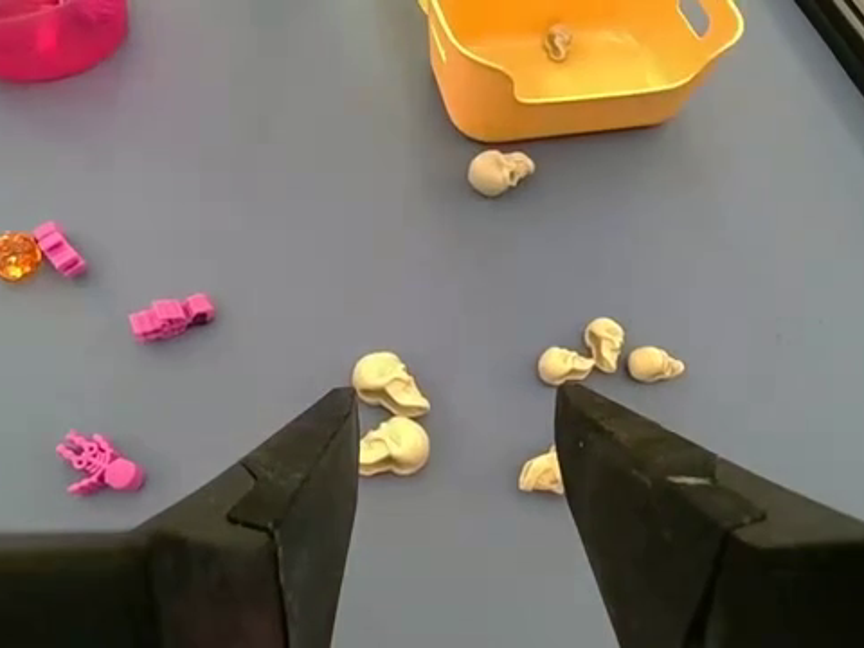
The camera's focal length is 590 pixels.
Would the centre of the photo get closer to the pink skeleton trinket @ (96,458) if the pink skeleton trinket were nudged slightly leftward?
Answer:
no
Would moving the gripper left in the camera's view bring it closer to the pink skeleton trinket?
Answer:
yes
